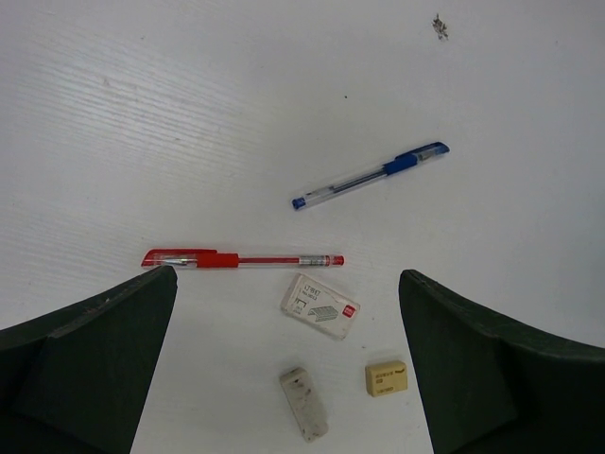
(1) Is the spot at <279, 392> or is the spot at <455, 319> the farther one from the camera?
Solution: spot at <279, 392>
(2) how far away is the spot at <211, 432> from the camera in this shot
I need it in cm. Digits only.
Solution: 26.8
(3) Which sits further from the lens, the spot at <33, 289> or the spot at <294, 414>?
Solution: spot at <294, 414>
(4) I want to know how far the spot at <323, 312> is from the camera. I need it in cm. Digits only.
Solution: 27.8
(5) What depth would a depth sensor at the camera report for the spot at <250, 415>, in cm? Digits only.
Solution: 27.7
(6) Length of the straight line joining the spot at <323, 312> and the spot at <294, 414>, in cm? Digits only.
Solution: 8.1
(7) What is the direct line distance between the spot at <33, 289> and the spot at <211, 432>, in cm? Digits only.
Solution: 15.6
